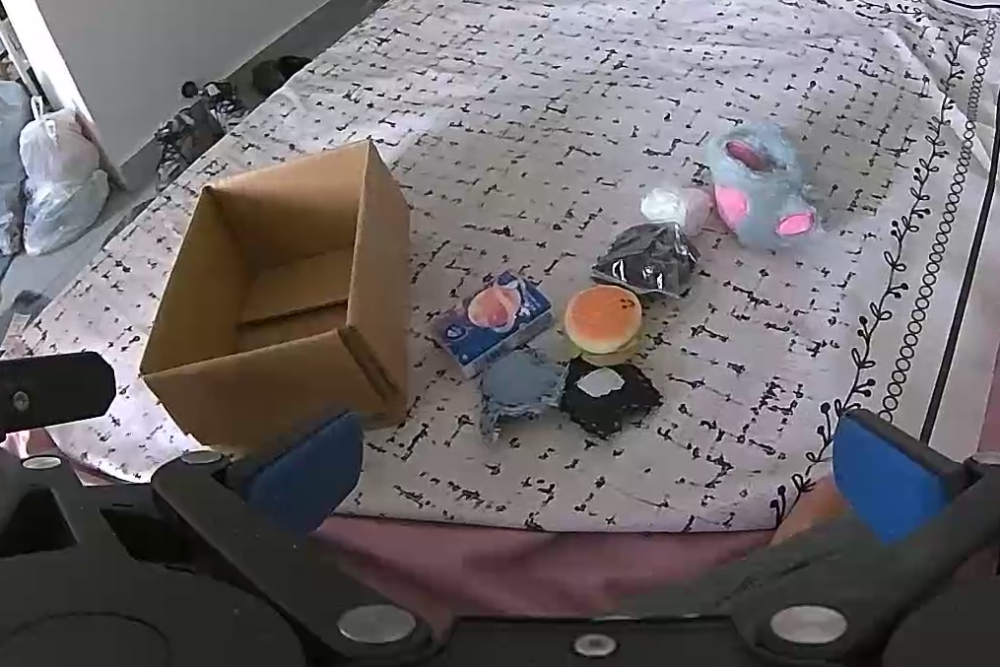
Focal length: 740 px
### An arrow in the image starts at the blue packet at (x=510, y=312) and ends at the fluffy blue-grey plush toy at (x=757, y=169). Ignoring vertical movement, which way does it point, left or right?
Right.

### If the fluffy blue-grey plush toy at (x=757, y=169) slides right in the image, does the sideways gap between it and the blue packet at (x=510, y=312) get smaller?
No.

